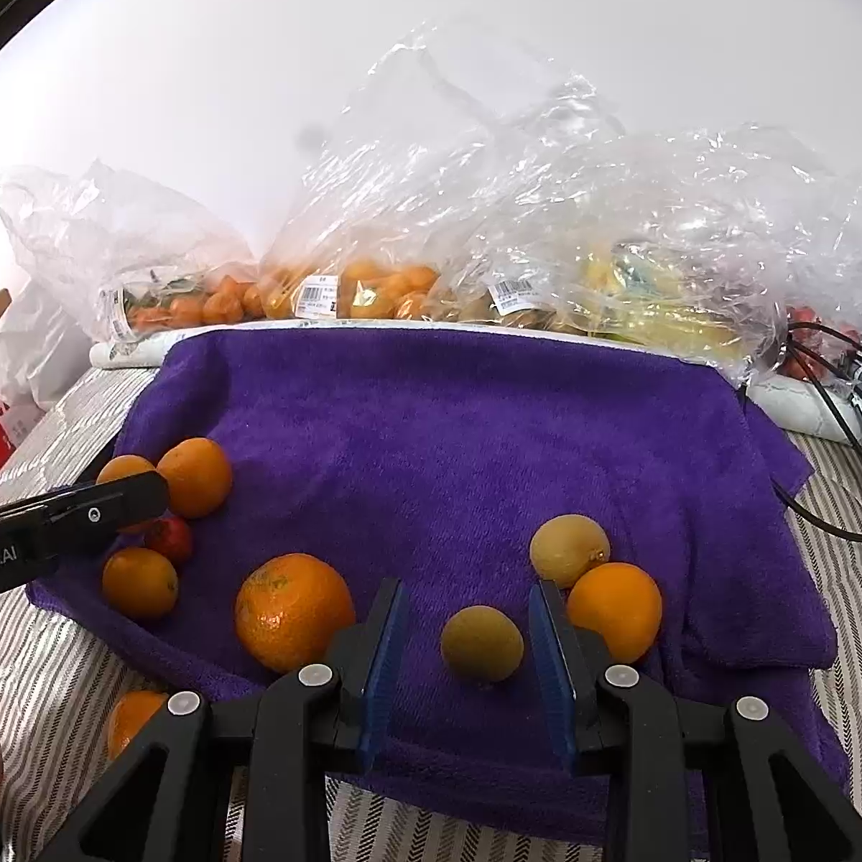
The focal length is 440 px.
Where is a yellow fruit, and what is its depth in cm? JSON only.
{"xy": [568, 549], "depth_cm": 14.7}
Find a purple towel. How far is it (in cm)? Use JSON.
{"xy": [460, 437], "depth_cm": 22.3}
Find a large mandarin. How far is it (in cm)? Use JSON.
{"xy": [292, 610], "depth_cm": 12.4}
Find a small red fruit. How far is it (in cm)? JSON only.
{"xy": [169, 540], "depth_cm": 16.3}
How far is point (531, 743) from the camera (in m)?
0.120
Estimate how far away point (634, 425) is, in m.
0.216
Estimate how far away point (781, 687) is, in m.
0.096
